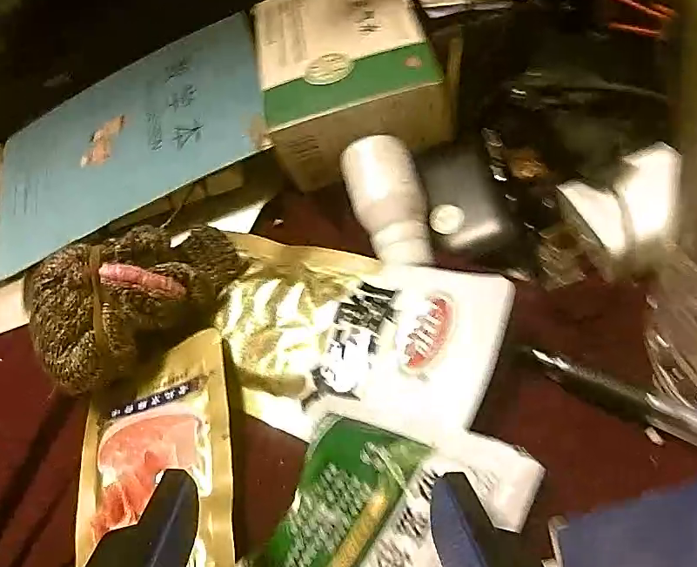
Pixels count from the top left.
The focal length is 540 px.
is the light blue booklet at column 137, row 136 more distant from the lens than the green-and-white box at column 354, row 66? yep
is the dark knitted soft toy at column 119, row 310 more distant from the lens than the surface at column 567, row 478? yep
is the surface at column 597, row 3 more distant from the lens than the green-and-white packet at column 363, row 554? yep
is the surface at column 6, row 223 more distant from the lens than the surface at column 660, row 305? yep
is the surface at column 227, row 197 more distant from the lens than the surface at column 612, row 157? yep
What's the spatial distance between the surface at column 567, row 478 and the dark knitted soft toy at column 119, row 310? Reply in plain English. The dark knitted soft toy at column 119, row 310 lies at a distance from the surface at column 567, row 478 of about 16.2cm.
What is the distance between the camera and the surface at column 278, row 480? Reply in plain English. The depth at the surface at column 278, row 480 is 15.9cm.
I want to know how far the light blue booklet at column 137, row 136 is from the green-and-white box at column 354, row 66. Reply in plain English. The real-world distance between the light blue booklet at column 137, row 136 and the green-and-white box at column 354, row 66 is approximately 12.9cm.
